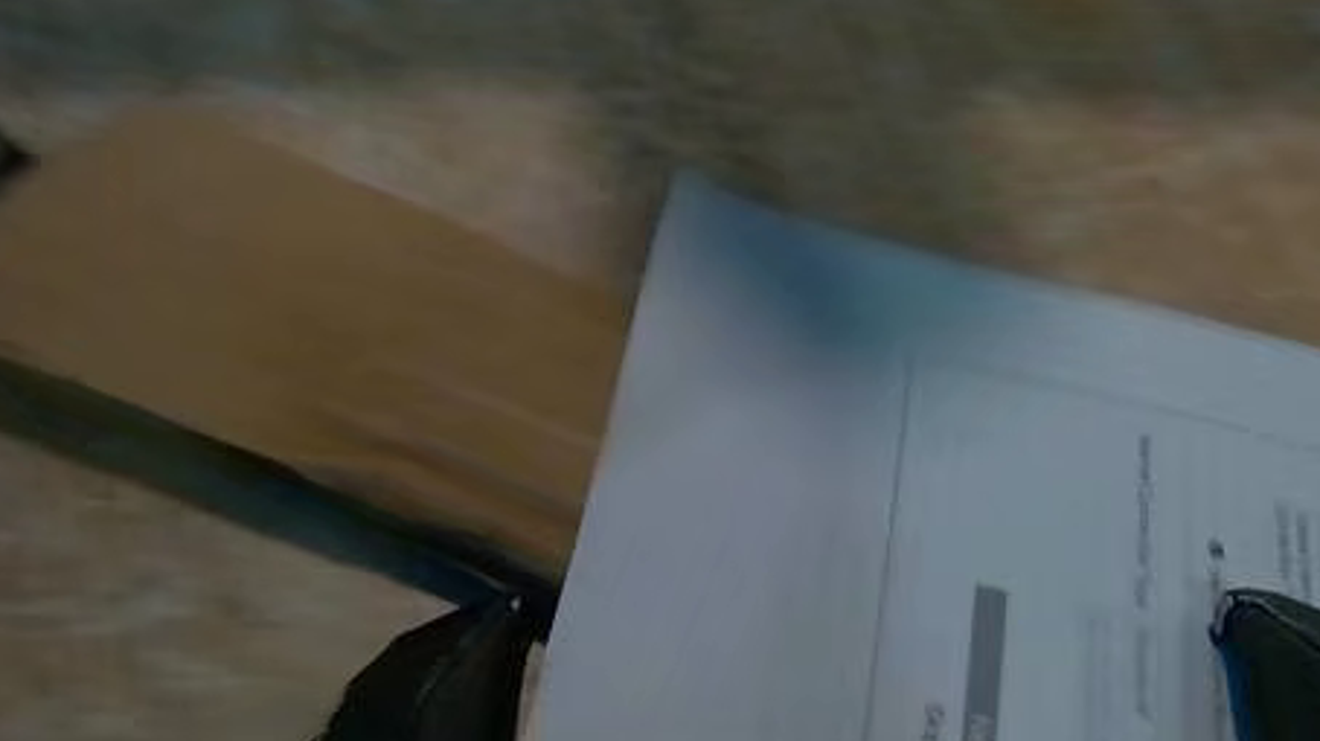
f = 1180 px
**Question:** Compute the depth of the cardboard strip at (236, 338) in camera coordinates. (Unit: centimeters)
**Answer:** 11.4 cm.

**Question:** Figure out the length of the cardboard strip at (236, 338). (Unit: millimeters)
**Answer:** 66 mm.

